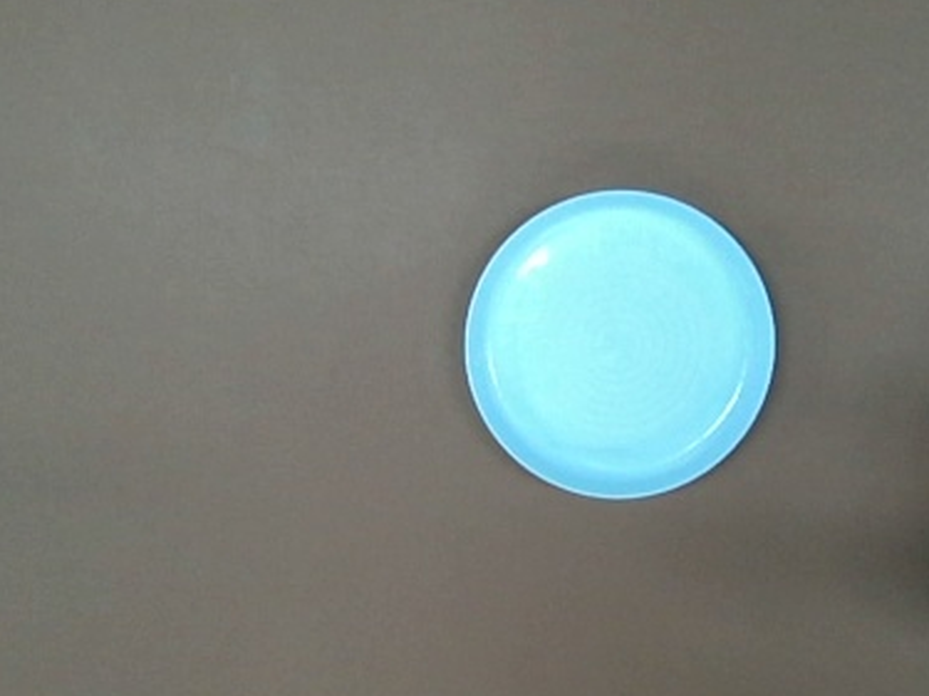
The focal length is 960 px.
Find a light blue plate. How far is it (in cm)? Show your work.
Location: (620, 335)
Edge pixels: (466, 344), (774, 344)
Apparent size = 774 - 466 = 308 px
Physical size ≈ 18.5 cm
Depth = focal length * physical size / apparent size = 960 * 18.5 / 308 = 57.7 cm
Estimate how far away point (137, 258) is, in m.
0.622
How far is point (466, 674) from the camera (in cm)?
64.3
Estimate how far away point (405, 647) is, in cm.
64.5
